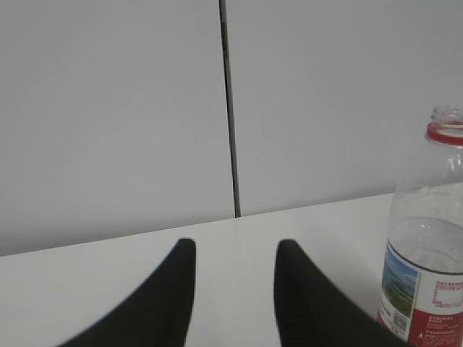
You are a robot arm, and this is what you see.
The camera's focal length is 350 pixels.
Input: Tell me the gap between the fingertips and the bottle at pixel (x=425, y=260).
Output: roughly 0.167m
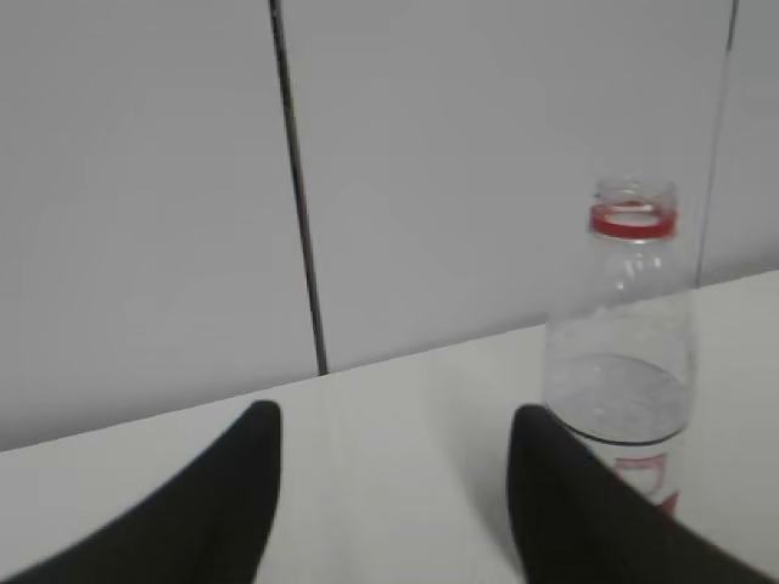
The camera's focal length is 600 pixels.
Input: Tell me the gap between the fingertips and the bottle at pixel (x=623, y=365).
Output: roughly 0.144m
